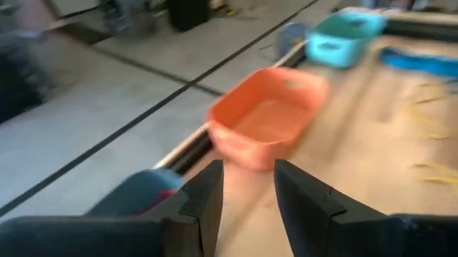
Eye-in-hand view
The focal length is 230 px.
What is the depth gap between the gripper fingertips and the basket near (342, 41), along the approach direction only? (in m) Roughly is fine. Still 0.34 metres.
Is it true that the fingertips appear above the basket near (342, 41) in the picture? No.
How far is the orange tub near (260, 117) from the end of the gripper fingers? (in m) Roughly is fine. I estimate 0.25 metres.
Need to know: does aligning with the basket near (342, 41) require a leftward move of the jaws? no
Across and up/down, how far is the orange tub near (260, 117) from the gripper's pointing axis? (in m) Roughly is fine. Move the gripper 0.03 metres right and 0.05 metres down.
